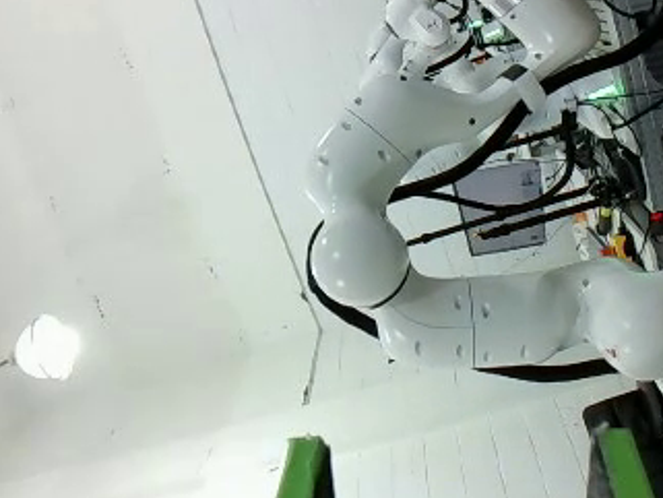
Q: Distance of pixel <52, 197> from the lens?
A: 16.4ft
Q: Along the viewing direction, how far away is pixel <67, 472>?
A: 15.0ft
Q: depth of pixel <337, 352> relative to pixel <614, 112>, how much more
A: 10.4ft
Q: From where this photo was taken, how far away is pixel <193, 253>?
A: 16.7ft
Q: Kindly provide the distance between pixel <323, 87> and pixel <67, 472>.
A: 9.8ft
Q: How far off is pixel <323, 87> from whoever took this picture?
A: 15.4ft
Q: Using depth, how far is pixel <267, 19> from pixel <337, 352>?
A: 7.3ft
